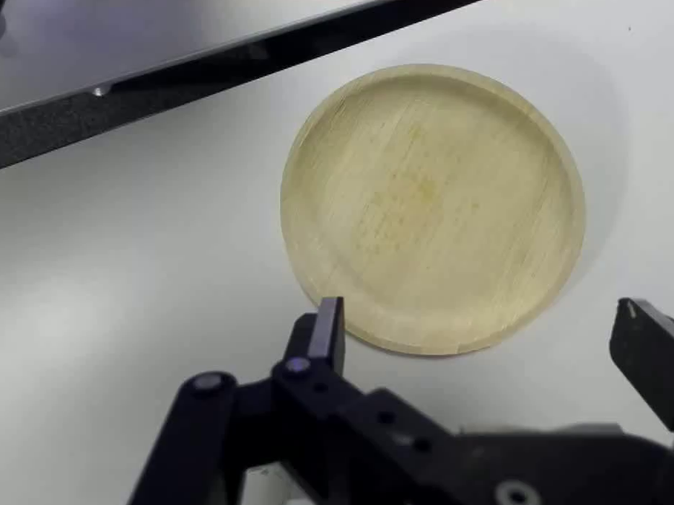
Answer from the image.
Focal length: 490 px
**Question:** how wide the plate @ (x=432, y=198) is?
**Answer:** Best guess: 25.7 cm.

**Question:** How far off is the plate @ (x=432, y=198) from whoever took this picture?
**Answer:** The camera is 42.6 cm from the plate @ (x=432, y=198).

